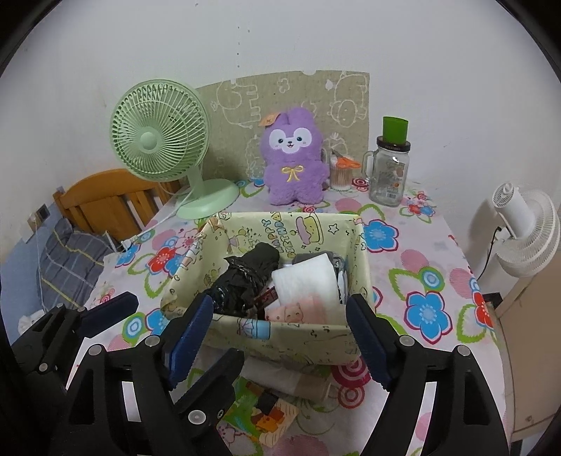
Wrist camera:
Can you tell if the purple plush rabbit at (294, 161) is closer to the camera than the white folded cloth at (304, 281)? True or false? Answer: False
Can you tell if the cartoon-print box at (280, 337) is closer to the camera than point (144, 322)? True or false? Answer: True
Can you tell if point (223, 403) is closer to the camera than point (425, 136)? True or false? Answer: True
Can you tell if point (397, 239) is closer to the camera than point (237, 144)? True or false? Answer: True
Can you tell if point (387, 339) is closer to the camera than point (325, 195)? True or false? Answer: True
Please estimate how far the white folded cloth at (304, 281) lies from the cartoon-print box at (280, 337). Answer: 0.077 metres
Between the purple plush rabbit at (294, 161) and point (237, 144), how far is it? Answer: 0.203 metres
